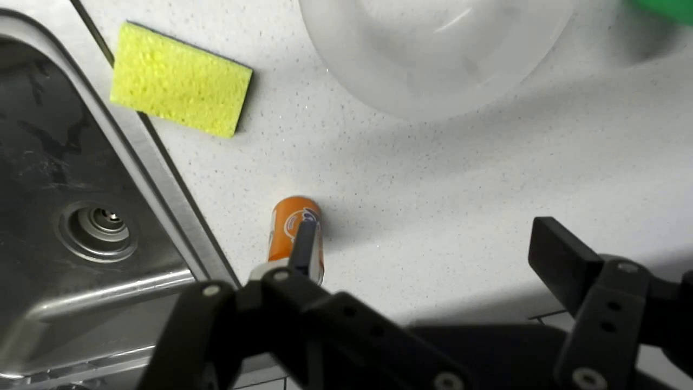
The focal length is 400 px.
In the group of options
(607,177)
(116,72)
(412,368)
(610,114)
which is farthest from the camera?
(607,177)

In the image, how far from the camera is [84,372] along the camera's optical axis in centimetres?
58.1

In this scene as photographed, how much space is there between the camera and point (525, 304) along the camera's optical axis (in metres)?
0.587

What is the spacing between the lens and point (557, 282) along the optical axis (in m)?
0.136

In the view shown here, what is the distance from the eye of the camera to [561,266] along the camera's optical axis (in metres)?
0.132

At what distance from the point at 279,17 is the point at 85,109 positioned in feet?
0.682

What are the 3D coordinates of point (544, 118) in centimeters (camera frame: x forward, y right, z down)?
(42.8, 21.0, -7.8)

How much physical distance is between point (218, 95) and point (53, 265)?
0.486 metres

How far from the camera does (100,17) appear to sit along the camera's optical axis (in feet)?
1.101

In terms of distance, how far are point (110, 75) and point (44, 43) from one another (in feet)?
0.180

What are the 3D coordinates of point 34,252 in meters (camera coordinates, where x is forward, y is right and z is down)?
(0.613, -0.488, 0.096)

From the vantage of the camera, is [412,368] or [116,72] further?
[116,72]

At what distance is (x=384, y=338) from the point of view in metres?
0.081

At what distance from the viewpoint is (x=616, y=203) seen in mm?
502

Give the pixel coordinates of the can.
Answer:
(285,233)

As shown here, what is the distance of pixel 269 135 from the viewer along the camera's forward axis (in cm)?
40.8

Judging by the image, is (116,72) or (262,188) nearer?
(116,72)

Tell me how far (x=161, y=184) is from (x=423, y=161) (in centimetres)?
28.6
